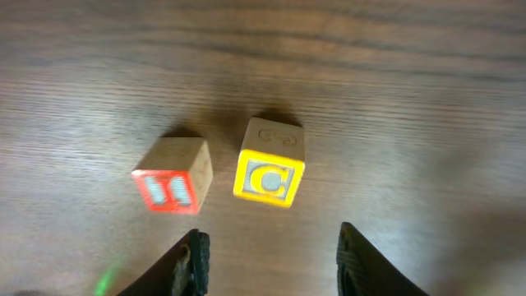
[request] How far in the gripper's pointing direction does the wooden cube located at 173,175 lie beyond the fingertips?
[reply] About 4.1 cm
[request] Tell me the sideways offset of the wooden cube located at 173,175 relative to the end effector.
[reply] Left: 4.4 cm
